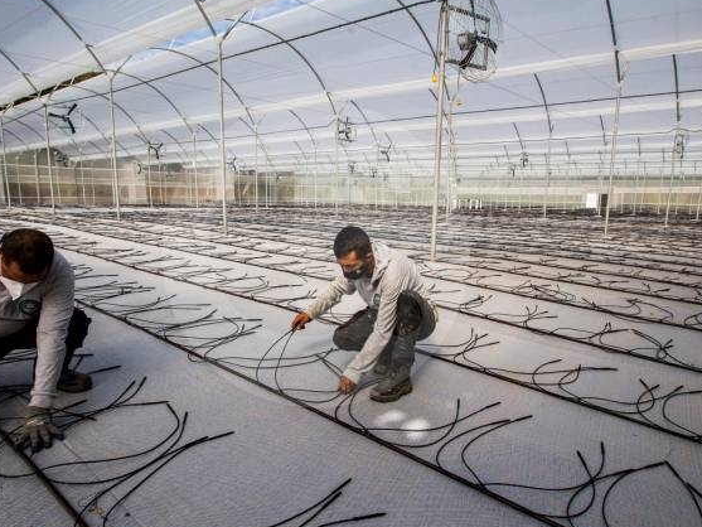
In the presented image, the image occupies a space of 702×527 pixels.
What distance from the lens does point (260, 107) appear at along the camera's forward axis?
17.0 m

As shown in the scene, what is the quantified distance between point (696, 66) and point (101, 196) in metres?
29.6

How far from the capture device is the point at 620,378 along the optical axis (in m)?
3.45

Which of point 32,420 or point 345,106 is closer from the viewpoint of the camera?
point 32,420

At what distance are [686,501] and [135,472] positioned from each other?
2.43m

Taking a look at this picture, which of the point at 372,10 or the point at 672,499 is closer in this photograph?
the point at 672,499

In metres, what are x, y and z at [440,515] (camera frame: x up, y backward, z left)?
(-1.02, -1.92, -0.35)

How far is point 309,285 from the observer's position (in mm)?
6100

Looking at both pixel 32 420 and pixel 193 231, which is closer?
pixel 32 420

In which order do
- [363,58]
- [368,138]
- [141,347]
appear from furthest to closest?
[368,138] → [363,58] → [141,347]

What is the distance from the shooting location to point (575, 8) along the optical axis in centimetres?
896

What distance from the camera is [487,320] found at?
4740mm

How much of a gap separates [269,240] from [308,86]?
594 centimetres

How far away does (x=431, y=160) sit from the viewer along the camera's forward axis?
29595 millimetres

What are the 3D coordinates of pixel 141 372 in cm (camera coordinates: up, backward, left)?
(-76, -311, 146)

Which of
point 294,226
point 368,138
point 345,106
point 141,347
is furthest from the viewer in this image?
point 368,138

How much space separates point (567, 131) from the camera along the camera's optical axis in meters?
19.0

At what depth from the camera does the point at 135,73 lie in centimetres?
1362

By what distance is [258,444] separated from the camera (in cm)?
232

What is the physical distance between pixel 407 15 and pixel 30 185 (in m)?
27.5

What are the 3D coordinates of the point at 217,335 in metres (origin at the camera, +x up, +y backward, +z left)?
(-0.63, -3.94, 1.18)

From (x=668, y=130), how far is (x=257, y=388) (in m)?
20.9

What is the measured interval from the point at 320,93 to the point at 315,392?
13.0 metres
